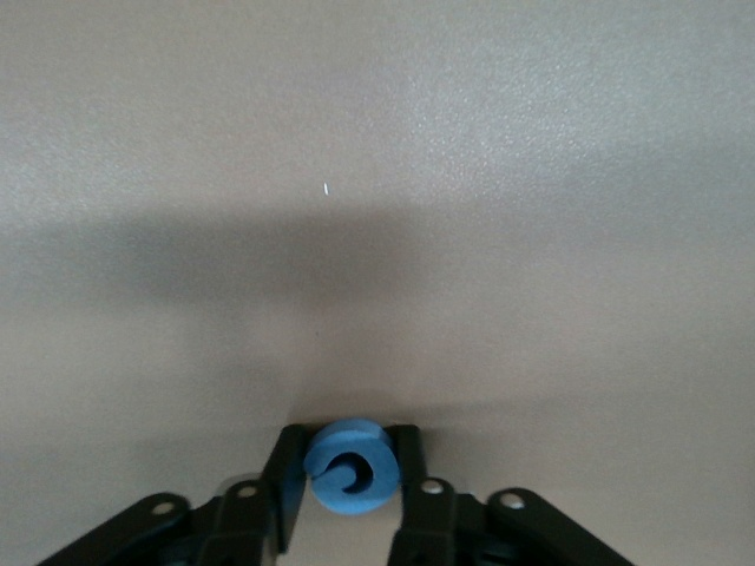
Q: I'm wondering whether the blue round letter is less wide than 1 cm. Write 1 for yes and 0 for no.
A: 0
